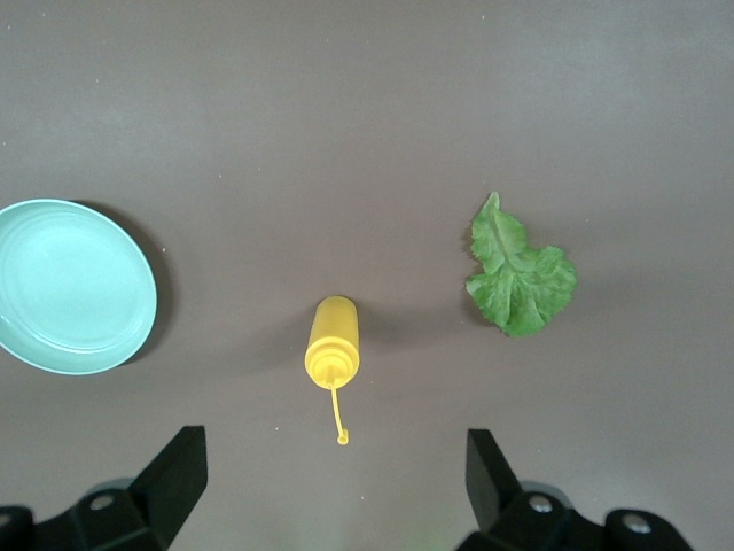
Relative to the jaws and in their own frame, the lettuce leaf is 19.4 cm to the right, 0.9 cm up and 34.9 cm forward.
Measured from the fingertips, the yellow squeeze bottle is 21.3 cm away.
